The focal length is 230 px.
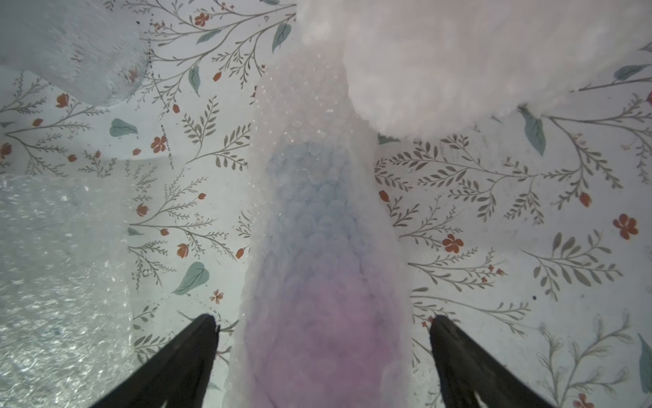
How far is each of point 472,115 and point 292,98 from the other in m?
0.11

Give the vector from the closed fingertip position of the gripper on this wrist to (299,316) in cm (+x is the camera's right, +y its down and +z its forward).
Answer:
(-1.1, -0.4, 0.4)

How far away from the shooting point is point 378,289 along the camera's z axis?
0.347ft

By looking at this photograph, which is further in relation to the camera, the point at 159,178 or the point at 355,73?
the point at 159,178

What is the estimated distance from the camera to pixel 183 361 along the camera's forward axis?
7.5 centimetres

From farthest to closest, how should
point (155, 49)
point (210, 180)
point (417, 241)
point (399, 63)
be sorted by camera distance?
point (155, 49) > point (210, 180) > point (417, 241) > point (399, 63)

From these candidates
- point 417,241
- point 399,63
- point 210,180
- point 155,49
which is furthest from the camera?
point 155,49

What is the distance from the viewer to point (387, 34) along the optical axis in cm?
8.7

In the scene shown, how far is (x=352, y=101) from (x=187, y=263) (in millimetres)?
186

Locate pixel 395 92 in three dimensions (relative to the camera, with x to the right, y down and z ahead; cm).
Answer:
(3.0, -4.2, 9.5)

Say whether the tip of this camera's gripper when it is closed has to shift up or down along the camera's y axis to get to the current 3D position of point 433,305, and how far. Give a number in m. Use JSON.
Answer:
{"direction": "down", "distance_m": 0.026}

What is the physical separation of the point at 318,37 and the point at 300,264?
15.1 centimetres

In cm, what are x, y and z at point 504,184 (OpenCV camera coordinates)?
(14.9, -1.2, 18.7)

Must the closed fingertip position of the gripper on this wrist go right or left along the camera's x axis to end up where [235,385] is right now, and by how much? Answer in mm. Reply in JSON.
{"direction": "left", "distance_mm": 40}

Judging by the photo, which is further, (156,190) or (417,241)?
(156,190)

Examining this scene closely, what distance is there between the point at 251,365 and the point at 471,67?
143mm

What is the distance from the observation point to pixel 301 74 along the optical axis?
0.528ft

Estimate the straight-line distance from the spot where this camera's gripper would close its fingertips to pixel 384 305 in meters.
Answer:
0.03

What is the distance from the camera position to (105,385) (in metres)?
0.19

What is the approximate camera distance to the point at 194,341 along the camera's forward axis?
0.08 m

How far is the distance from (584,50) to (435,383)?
0.20m

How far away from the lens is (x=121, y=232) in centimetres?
21.1

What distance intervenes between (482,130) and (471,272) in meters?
0.11

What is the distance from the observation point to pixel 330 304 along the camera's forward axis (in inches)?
3.91

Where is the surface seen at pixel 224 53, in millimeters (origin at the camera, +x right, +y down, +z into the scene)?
(-102, -141, 234)

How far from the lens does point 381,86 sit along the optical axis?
0.321 ft

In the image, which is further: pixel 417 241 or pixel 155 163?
pixel 155 163
